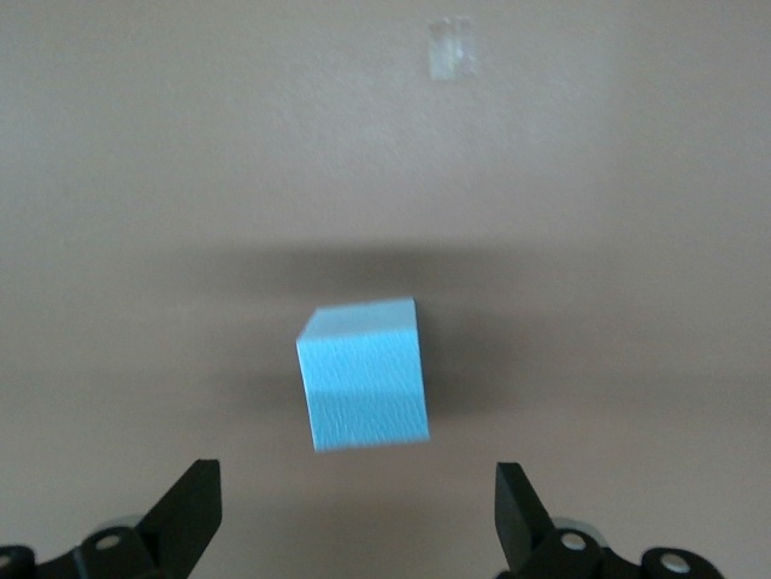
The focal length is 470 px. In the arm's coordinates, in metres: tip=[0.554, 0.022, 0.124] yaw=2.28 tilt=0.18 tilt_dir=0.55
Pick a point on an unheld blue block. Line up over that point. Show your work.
Unheld blue block: pixel (357, 350)
Spot straight below the gripper: (371, 385)
Error right in the image: about -0.006 m
Error up in the image: about 0.019 m
Image right, in the arm's axes = (cos(yaw), sin(yaw)) = (cos(2.28), sin(2.28)) = (-0.651, 0.759)
Image up, in the arm's axes = (-sin(yaw), cos(yaw)) = (-0.759, -0.651)
Move = error right * image right + error up * image up = -0.006 * (-0.651, 0.759) + 0.019 * (-0.759, -0.651) = (-0.011, -0.017) m
New position = tip + move = (0.554, 0.022) + (-0.011, -0.017) = (0.543, 0.005) m
Length of the move = sqrt((-0.011)^2 + (-0.017)^2) = 0.02025 m
Lined up before moving (within 0.02 m)? 0.02025 >= 0.02, so no
